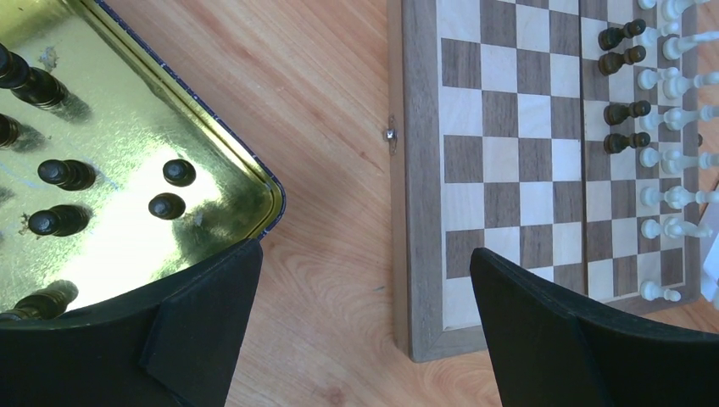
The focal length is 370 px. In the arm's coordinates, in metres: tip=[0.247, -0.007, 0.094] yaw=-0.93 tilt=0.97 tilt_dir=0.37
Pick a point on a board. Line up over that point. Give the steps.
Board: at (500, 167)
Going straight down, the gripper lands at: (315, 241)
Gap right in the picture ≈ 0.119 m
Gap up in the picture ≈ 0.051 m
Picture right, in the arm's axes = (cos(yaw), sin(yaw)) = (cos(-0.93), sin(-0.93)) = (0.598, -0.802)
Picture up, in the arm's axes = (-sin(yaw), cos(yaw)) = (0.802, 0.598)
Move = gap right × picture right + gap up × picture up = 0.119 × (0.598, -0.802) + 0.051 × (0.802, 0.598) = (0.112, -0.065) m
New position = tip + move = (0.247, -0.007) + (0.112, -0.065) = (0.359, -0.072) m
Distance to move = √(0.112² + (-0.065)²) = 0.129 m
Lined up to begin with (within 0.02 m)? 0.129 ≥ 0.02, so no
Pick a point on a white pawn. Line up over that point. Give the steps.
White pawn: at (652, 292)
Going straight down, the gripper lands at: (315, 241)
Gap right in the picture ≈ 0.270 m
Gap up in the picture ≈ -0.040 m
Picture right, in the arm's axes = (cos(yaw), sin(yaw)) = (cos(-0.93), sin(-0.93)) = (0.598, -0.802)
Picture up, in the arm's axes = (-sin(yaw), cos(yaw)) = (0.802, 0.598)
Move = gap right × picture right + gap up × picture up = 0.270 × (0.598, -0.802) + (-0.040) × (0.802, 0.598) = (0.129, -0.240) m
New position = tip + move = (0.247, -0.007) + (0.129, -0.240) = (0.376, -0.247) m
Distance to move = √(0.129² + (-0.240)²) = 0.272 m
Lined up to begin with (within 0.02 m)? 0.272 ≥ 0.02, so no
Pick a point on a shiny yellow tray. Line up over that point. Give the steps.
Shiny yellow tray: at (141, 123)
Going straight down, the gripper lands at: (315, 241)
Gap right in the picture ≈ -0.098 m
Gap up in the picture ≈ 0.063 m
Picture right, in the arm's axes = (cos(yaw), sin(yaw)) = (cos(-0.93), sin(-0.93)) = (0.598, -0.802)
Picture up, in the arm's axes = (-sin(yaw), cos(yaw)) = (0.802, 0.598)
Move = gap right × picture right + gap up × picture up = -0.098 × (0.598, -0.802) + 0.063 × (0.802, 0.598) = (-0.008, 0.116) m
New position = tip + move = (0.247, -0.007) + (-0.008, 0.116) = (0.239, 0.109) m
Distance to move = √((-0.008)² + 0.116²) = 0.116 m
Lined up to begin with (within 0.02 m)? 0.116 ≥ 0.02, so no
